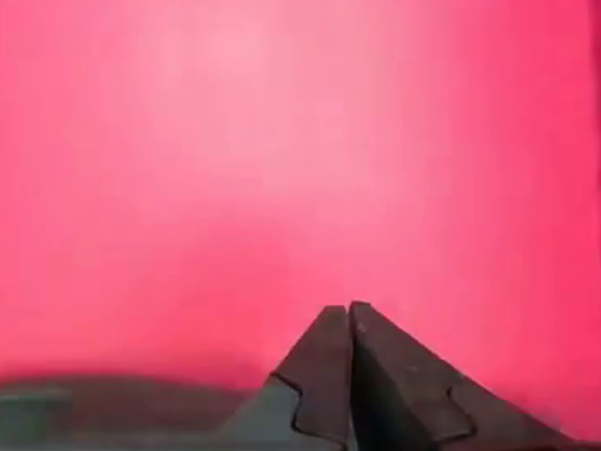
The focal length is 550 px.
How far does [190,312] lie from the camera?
0.232m

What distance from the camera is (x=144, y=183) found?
23.3 centimetres

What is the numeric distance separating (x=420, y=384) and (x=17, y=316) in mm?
201

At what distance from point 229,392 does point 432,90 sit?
16.3cm

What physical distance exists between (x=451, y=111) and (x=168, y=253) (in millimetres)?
144

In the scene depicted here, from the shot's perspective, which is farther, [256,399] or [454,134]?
[454,134]

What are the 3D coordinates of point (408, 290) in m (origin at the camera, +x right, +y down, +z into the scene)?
(0.047, 0.029, 0.240)

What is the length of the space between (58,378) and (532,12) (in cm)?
27.3

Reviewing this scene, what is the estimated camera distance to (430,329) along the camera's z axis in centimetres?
23.9

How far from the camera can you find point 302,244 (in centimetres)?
23.7

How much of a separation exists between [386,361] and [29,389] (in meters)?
0.189

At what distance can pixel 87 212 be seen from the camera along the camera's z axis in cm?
22.9

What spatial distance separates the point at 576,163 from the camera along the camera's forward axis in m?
0.258

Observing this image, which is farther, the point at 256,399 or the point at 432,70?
the point at 432,70

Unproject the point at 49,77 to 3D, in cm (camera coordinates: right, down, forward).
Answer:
(-10.9, -6.4, 23.6)

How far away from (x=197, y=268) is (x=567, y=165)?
177mm

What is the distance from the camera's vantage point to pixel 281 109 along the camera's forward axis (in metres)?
0.244

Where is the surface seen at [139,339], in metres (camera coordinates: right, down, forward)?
(-0.068, 0.048, 0.228)

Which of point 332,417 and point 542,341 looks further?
point 542,341

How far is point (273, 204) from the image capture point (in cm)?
23.8

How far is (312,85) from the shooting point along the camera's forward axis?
247 mm
